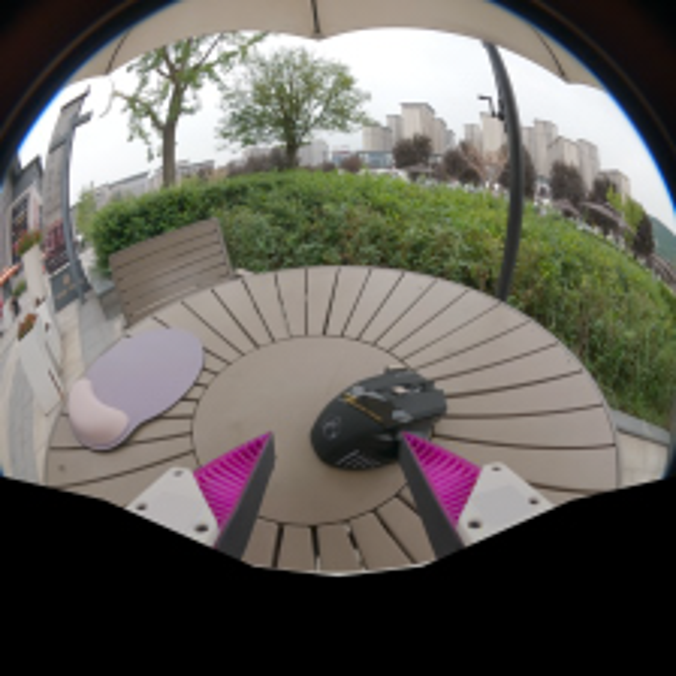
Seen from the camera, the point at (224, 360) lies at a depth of 0.324 m.
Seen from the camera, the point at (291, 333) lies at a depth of 0.371 m.
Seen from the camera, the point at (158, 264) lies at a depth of 0.784 m.
